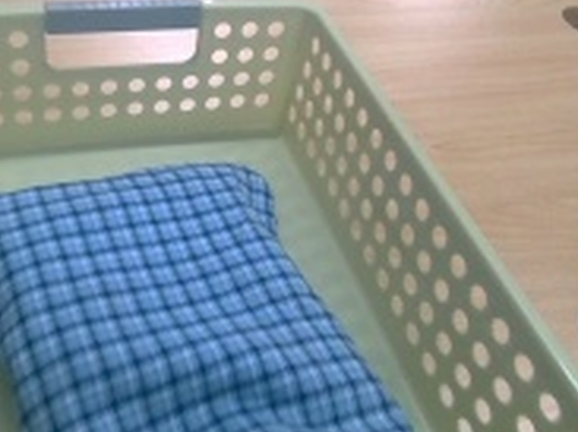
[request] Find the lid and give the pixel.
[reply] can't see any lid
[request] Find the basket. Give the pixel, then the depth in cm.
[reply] 475,326, 27 centimeters
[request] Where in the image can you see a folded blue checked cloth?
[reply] 178,338
